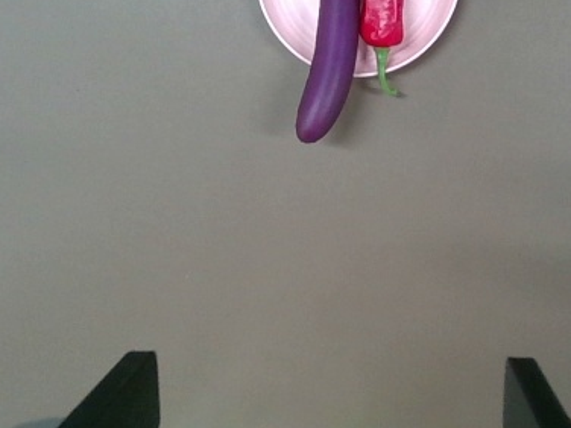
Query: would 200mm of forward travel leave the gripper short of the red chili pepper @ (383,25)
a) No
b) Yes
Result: b
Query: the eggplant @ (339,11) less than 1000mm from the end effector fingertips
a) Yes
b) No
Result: a
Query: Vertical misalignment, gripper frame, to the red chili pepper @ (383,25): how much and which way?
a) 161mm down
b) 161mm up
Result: b
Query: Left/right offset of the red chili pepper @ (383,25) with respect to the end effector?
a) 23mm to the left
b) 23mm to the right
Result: b
